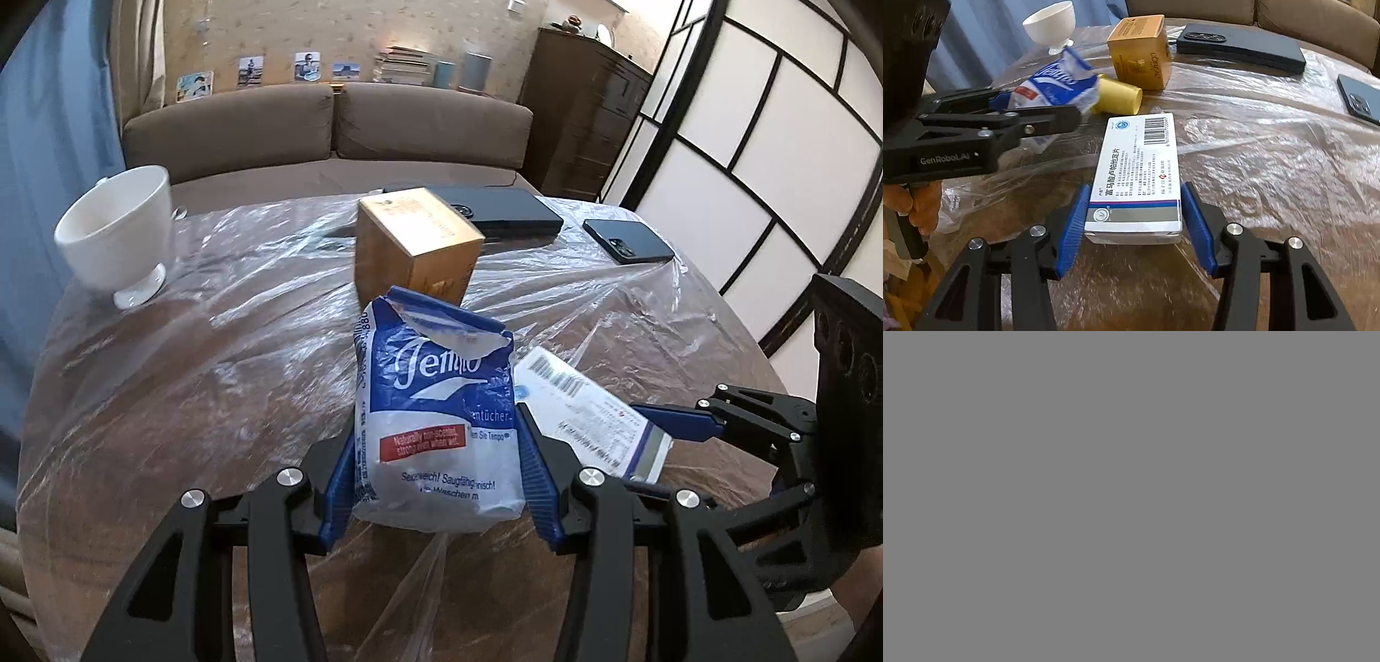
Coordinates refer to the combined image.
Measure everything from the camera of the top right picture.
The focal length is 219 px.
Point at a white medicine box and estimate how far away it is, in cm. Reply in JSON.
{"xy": [1138, 178], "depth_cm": 12.0}
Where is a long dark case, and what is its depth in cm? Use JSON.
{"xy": [1242, 48], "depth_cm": 20.9}
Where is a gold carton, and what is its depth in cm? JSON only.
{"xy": [1141, 57], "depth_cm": 18.7}
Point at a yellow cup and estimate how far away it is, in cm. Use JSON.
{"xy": [1117, 99], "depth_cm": 18.0}
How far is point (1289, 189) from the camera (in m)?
0.12
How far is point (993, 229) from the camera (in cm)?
14.4
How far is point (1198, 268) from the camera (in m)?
0.11
